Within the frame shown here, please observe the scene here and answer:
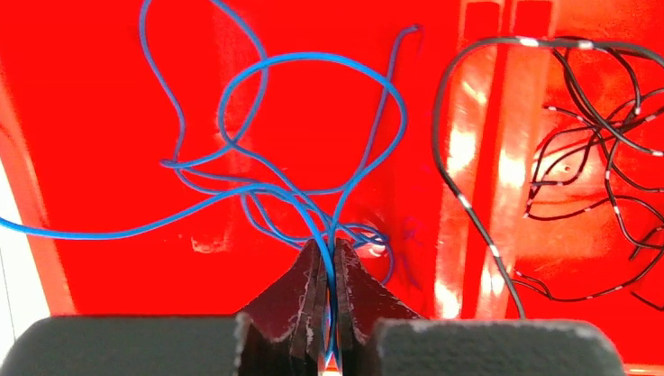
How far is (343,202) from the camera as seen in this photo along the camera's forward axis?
17.6cm

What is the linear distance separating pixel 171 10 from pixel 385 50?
84 mm

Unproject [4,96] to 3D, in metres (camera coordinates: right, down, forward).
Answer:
(-0.079, -0.022, 0.095)

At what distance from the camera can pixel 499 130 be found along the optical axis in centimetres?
8.6

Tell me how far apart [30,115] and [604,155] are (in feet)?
0.674

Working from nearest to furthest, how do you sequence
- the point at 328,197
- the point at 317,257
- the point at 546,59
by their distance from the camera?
the point at 546,59, the point at 317,257, the point at 328,197

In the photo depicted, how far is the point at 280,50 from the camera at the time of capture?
15.9cm

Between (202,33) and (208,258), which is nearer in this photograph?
(202,33)

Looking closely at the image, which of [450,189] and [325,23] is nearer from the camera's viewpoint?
[450,189]

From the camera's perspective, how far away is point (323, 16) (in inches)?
6.03

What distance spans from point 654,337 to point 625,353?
0.016 metres

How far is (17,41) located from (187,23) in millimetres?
69

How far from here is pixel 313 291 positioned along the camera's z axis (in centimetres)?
9.3

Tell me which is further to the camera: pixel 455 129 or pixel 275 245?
pixel 275 245

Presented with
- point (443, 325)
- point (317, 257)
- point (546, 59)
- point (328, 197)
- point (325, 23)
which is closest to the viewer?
point (443, 325)

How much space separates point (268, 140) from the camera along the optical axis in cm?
17.2

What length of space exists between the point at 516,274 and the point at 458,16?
145 millimetres

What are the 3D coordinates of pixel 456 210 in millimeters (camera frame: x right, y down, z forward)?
(29, 5, 92)

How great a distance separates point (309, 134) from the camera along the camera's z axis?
17.0cm

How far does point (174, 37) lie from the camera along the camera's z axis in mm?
157

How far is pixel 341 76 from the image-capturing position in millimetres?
161

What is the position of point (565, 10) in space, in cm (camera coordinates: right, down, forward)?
(8.9, -6.7, 14.8)

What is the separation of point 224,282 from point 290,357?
0.156 metres
